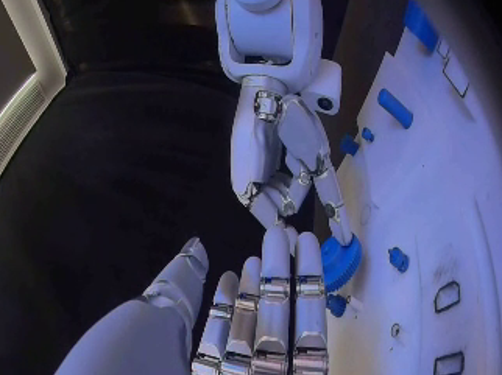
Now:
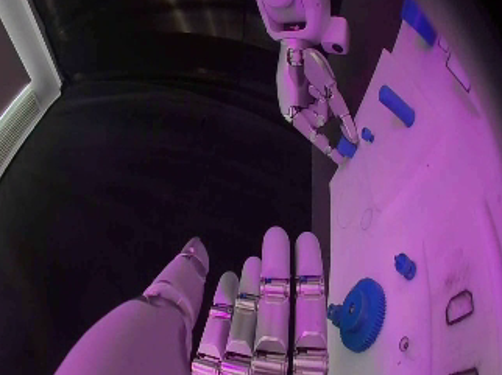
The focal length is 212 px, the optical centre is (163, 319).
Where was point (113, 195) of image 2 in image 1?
[118, 186]
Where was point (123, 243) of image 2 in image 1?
[128, 233]
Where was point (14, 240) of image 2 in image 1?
[19, 229]
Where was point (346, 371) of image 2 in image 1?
[341, 354]
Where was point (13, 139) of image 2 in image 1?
[17, 129]
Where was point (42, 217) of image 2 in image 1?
[48, 206]
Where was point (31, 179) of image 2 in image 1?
[36, 169]
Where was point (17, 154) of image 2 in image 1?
[22, 145]
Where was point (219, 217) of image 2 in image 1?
[222, 210]
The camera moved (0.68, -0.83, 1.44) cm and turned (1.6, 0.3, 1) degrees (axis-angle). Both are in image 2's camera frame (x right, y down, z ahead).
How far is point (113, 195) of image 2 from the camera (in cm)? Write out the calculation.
Same point in image 1: (118, 186)
Lens distortion: too large to triangulate
Depth ≈ 70.4 cm
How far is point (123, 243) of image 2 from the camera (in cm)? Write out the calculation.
Same point in image 1: (128, 233)
Lens distortion: too large to triangulate
Depth ≈ 64.4 cm
